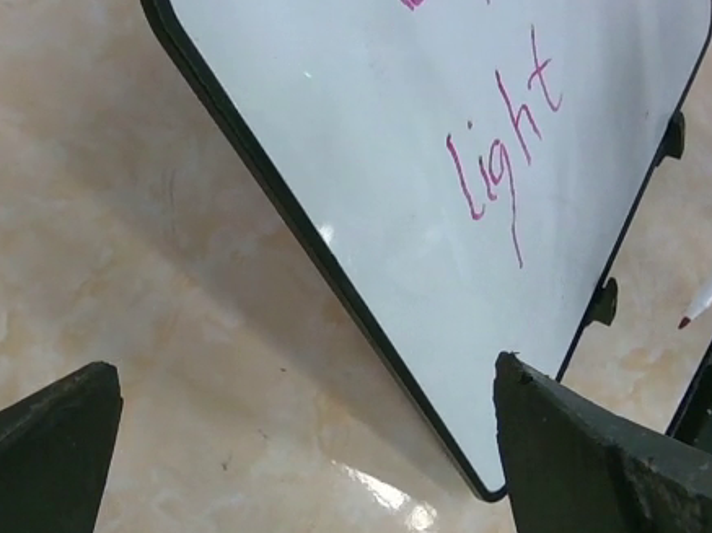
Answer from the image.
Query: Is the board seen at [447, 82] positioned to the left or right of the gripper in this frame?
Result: right
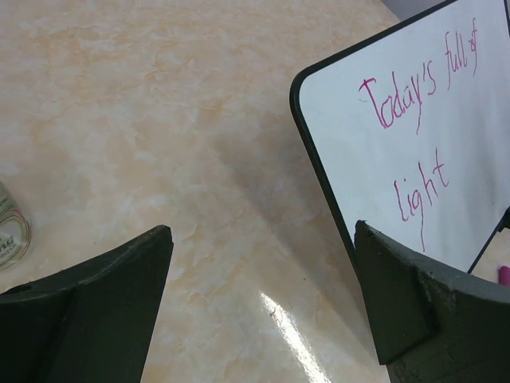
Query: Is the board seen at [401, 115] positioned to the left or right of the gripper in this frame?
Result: right
